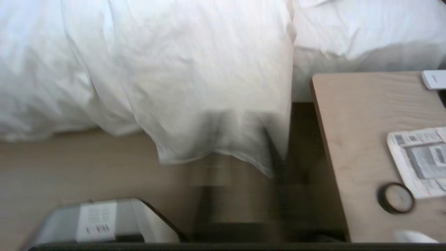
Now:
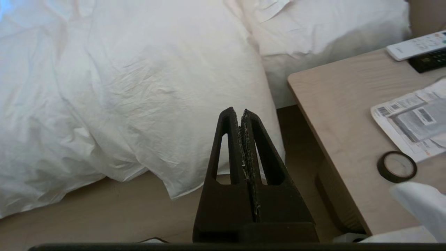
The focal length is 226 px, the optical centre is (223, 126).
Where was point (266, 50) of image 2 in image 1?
[300, 40]
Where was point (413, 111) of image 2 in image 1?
[429, 147]
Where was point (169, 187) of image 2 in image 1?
[161, 152]
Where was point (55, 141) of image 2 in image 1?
[52, 80]
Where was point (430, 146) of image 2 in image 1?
[433, 186]
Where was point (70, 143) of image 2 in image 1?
[67, 86]
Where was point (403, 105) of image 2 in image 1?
[420, 138]
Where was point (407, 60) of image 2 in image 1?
[437, 91]
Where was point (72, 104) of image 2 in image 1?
[78, 45]
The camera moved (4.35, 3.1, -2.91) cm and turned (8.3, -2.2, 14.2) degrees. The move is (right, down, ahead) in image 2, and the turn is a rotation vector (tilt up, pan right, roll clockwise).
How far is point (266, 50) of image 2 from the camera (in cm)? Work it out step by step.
In image 1: (300, 40)
Lens distortion: small
Without the rotation = (300, 40) rotated by (-8.3, 2.2, -14.2) degrees = (287, 58)
Shift in x = 287 − 266 = 21 px
Pixels from centre = 287 − 223 = 64 px
Depth = (focal length × move right − pixels from centre × move ahead) ÷ shift = (226 × 4.35 − 64 × (-2.91)) ÷ 21 = (983.1 − (-186.24)) ÷ 21 = 1169.34 ÷ 21 = 55.7 cm
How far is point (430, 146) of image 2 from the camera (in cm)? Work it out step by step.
In image 1: (433, 186)
Lens distortion: small
Without the rotation = (433, 186) rotated by (-8.3, 2.2, -14.2) degrees = (471, 166)
Shift in x = 471 − 430 = 41 px
Pixels from centre = 471 − 223 = 248 px
Depth = (focal length × move right − pixels from centre × move ahead) ÷ shift = (226 × 4.35 − 248 × (-2.91)) ÷ 41 = (983.1 − (-721.68)) ÷ 41 = 1704.78 ÷ 41 = 41.6 cm
